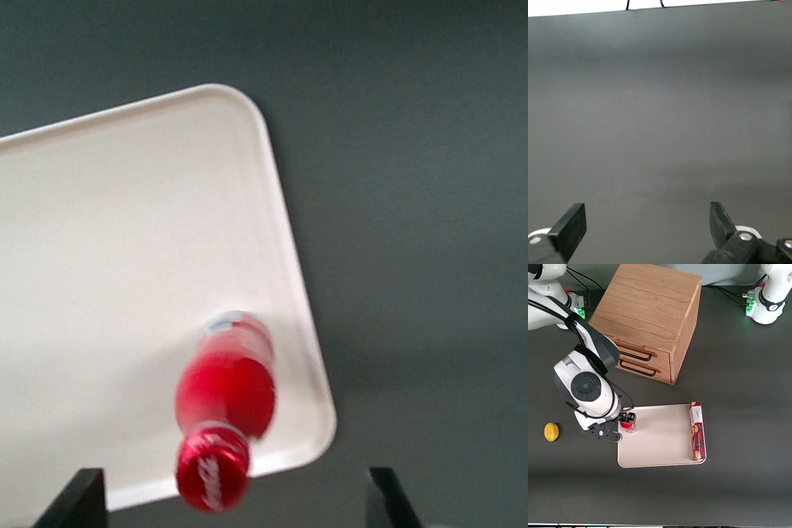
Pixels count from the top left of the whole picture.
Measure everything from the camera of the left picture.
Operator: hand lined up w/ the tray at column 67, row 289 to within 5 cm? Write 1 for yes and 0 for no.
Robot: 0
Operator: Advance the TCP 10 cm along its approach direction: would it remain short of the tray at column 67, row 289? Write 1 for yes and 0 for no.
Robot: 1
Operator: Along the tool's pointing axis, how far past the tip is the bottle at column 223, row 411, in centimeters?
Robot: 7.2
